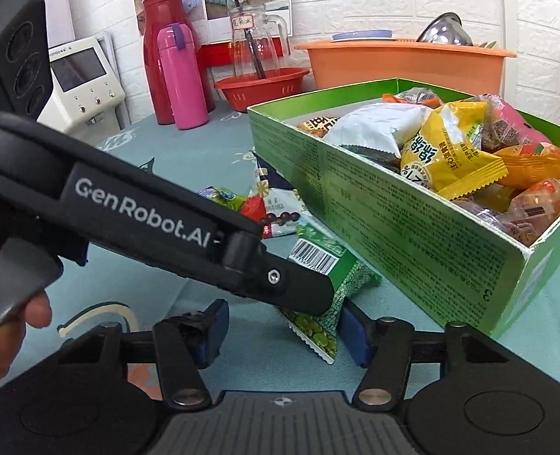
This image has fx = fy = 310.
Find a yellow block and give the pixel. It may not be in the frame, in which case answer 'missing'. missing
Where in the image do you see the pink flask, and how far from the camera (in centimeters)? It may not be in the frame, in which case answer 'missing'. column 180, row 74, 46.4 centimeters
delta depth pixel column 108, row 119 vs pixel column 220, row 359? Around 55.7 centimeters deeper.
